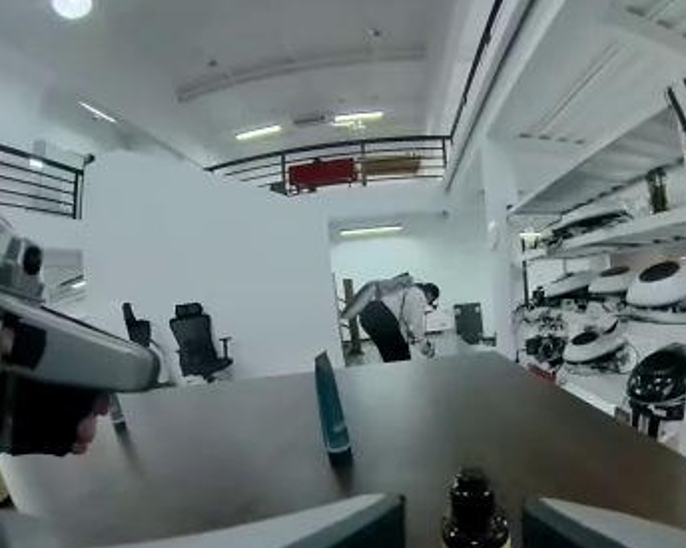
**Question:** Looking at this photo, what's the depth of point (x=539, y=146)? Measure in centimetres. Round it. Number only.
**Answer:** 286

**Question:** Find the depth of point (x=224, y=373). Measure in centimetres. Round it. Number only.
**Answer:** 384

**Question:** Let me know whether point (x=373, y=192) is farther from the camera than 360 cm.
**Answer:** yes

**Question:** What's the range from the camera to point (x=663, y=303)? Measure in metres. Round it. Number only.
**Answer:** 0.67

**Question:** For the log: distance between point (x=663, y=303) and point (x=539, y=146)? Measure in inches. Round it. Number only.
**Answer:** 112

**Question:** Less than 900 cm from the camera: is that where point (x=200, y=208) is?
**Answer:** yes

